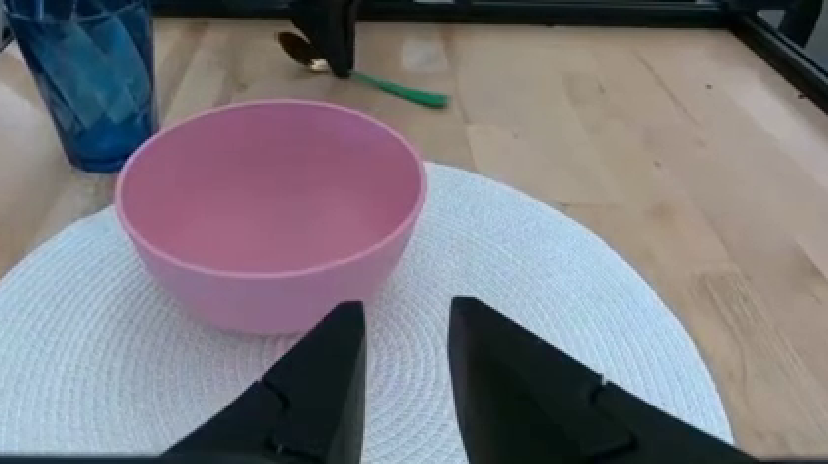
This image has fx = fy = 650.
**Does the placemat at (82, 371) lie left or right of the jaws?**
Left.

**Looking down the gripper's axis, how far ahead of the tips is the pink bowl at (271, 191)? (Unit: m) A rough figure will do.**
Around 0.27m.

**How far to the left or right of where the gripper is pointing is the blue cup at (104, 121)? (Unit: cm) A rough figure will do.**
17cm left.

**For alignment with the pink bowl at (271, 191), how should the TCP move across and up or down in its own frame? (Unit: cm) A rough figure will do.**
5cm left and 7cm down.

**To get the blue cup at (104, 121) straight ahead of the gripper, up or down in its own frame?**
Down.

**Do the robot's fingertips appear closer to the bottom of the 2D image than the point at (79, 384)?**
No.

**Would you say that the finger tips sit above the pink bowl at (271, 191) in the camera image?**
No.

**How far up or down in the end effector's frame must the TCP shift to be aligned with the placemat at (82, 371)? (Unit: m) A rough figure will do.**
0.12m down.

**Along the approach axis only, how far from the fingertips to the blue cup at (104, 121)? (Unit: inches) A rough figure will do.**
Around 13in.

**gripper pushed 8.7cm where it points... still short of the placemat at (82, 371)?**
Yes.

